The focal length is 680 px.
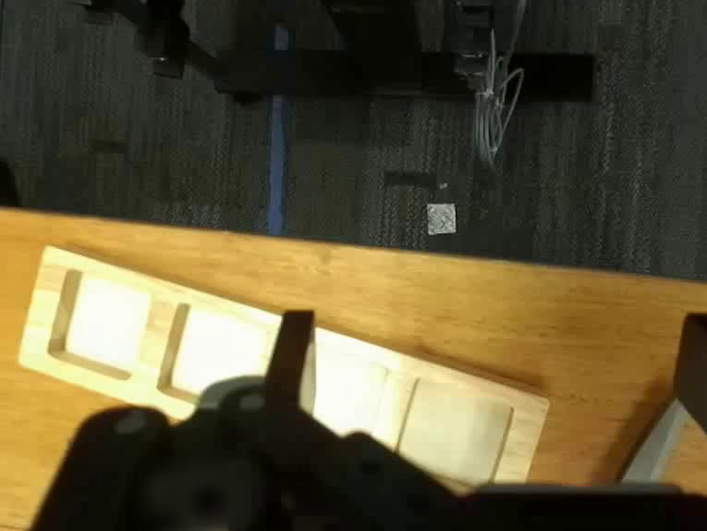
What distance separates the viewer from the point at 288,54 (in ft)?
3.892

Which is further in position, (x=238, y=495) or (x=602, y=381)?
(x=602, y=381)

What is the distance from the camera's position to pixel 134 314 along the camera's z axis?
29.9 centimetres

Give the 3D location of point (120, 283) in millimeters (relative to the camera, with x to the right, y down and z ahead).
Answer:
(-100, 8, 294)

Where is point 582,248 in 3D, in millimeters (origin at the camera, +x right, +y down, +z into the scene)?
(407, -30, 1191)

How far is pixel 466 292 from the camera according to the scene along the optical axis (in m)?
0.277

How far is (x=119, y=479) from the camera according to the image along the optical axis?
9.6 centimetres

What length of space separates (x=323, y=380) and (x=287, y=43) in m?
1.081

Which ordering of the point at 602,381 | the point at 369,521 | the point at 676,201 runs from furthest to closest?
1. the point at 676,201
2. the point at 602,381
3. the point at 369,521

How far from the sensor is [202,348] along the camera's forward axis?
29.6 centimetres

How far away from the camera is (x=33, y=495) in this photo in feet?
1.045

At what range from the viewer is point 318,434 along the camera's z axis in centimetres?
10.6

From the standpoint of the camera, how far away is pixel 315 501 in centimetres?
9.1

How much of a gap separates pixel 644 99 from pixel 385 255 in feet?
3.433

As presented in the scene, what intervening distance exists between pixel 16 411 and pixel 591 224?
105.2 cm

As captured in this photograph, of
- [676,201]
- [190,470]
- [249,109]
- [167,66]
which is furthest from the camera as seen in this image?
[249,109]

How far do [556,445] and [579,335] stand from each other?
0.150ft

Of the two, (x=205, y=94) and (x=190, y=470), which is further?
(x=205, y=94)

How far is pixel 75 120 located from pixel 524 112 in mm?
851

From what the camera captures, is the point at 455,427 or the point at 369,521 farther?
the point at 455,427

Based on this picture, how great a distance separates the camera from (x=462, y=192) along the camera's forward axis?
3.971 ft

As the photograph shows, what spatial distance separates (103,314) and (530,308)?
18.4 centimetres

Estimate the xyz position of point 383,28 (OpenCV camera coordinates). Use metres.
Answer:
(0.037, -0.294, 0.832)
